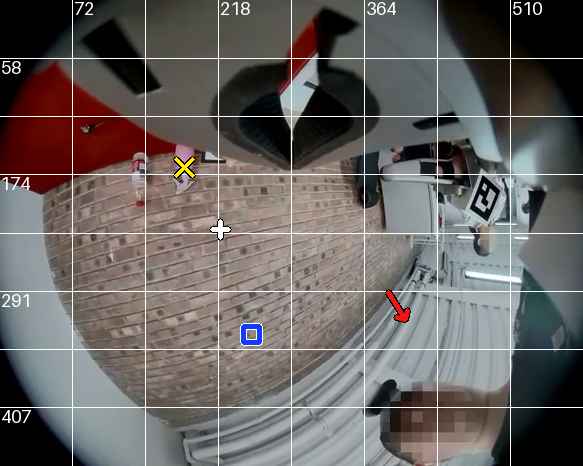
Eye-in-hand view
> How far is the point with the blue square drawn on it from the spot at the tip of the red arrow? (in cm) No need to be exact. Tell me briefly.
~171 cm
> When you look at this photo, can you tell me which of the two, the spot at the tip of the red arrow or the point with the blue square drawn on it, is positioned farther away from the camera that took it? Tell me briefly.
The more distant is the spot at the tip of the red arrow.
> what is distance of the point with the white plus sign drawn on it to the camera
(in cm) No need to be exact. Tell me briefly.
Around 60 cm.
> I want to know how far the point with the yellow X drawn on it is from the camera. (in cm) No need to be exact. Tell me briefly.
I'd estimate 45 cm.
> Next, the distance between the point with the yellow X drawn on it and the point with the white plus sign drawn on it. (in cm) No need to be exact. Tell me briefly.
Straight line: 31 cm.
